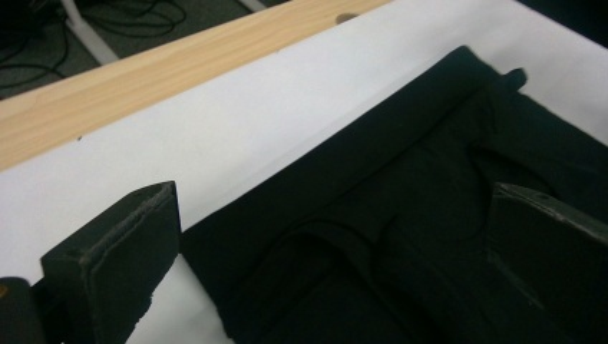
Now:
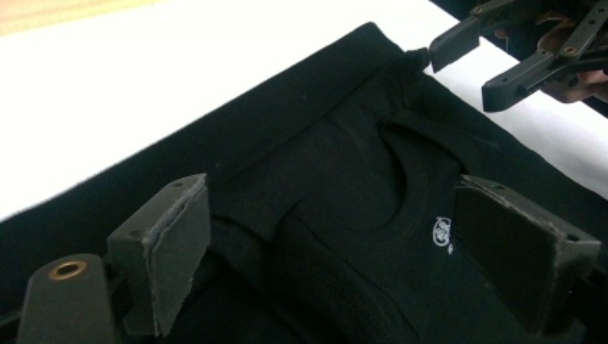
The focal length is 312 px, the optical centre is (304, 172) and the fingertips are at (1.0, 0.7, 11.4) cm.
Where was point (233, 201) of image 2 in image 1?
[347, 211]
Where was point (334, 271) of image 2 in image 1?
[426, 271]
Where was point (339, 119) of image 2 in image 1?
[430, 144]
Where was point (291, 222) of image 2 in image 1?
[392, 231]
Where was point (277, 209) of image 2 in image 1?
[381, 220]
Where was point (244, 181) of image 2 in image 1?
[354, 196]
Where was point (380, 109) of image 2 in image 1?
[470, 134]
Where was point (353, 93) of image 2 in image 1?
[445, 120]
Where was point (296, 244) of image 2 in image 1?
[396, 248]
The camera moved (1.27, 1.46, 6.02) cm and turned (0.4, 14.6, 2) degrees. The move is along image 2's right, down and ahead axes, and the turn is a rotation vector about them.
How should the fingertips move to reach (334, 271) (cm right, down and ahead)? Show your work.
Same point in image 1: (426, 271)
Lens distortion: small
Without the rotation = (426, 271) rotated by (-0.4, -14.6, -2) degrees = (344, 264)
Disparity in x = 344 - 334 = 10 px
Pixels from centre = 344 - 304 = 40 px
Depth = (focal length * move right - pixels from centre * move ahead) / disparity = (312 * 1.27 - 40 * 6.02) / 10 = (396.24 - 240.8) / 10 = 155.44 / 10 = 15.5 cm
Right of the camera = (x - centre x) * depth / focal length = (334 - 304) * 15.5 / 312 = 1.5 cm
Down from the camera = (y - centre y) * depth / focal length = (271 - 172) * 15.5 / 312 = 4.9 cm
Offset = (right, down, depth) - fingertips = (1.5, 4.9, 15.5) - (1.0, 0.7, 11.4) = (0.5, 4.2, 4.1) cm
If I closed now, would that point be between the fingertips? no
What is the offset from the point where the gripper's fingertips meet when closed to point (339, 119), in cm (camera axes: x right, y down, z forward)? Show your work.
Same point in image 1: (430, 144)
Lens distortion: small
Without the rotation = (430, 144) rotated by (-0.4, -14.6, -2) degrees = (344, 145)
Disparity in y = 145 - 119 = 26 px
Pixels from centre = 145 - 172 = -27 px
Depth = (focal length * move down - pixels from centre * move ahead) / disparity = (312 * 1.46 - (-27) * 6.02) / 26 = (455.52 - (-162.54)) / 26 = 618.06 / 26 = 23.8 cm
Right of the camera = (x - centre x) * depth / focal length = (339 - 304) * 23.8 / 312 = 2.7 cm
Down from the camera = (y - centre y) * depth / focal length = (119 - 172) * 23.8 / 312 = -4.0 cm
Offset = (right, down, depth) - fingertips = (2.7, -4.0, 23.8) - (1.0, 0.7, 11.4) = (1.7, -4.7, 12.4) cm
If I closed now, would that point be between the fingertips? no
